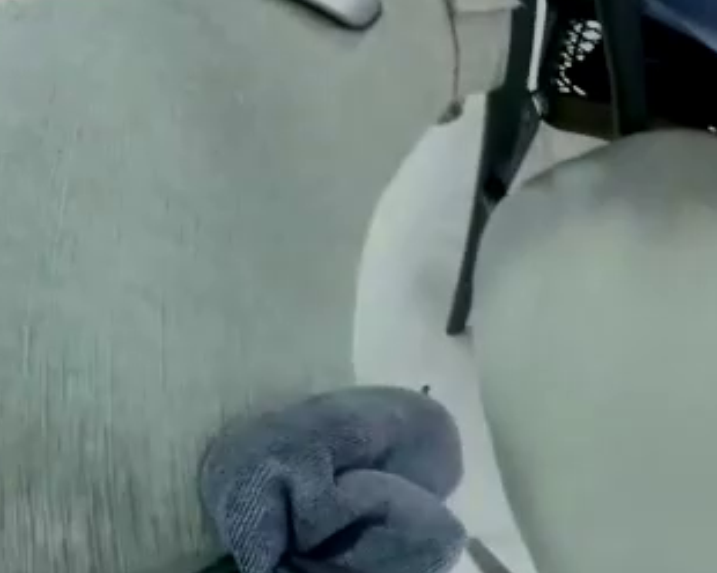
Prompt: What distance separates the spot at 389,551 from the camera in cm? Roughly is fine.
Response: 10 cm

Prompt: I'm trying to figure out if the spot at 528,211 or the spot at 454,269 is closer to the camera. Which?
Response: the spot at 528,211

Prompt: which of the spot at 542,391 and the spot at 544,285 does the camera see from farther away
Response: the spot at 544,285

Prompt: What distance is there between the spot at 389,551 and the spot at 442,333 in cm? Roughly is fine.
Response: 74 cm

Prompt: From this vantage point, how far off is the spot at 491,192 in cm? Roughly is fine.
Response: 43 cm

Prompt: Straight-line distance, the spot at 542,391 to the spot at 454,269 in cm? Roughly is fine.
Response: 63 cm

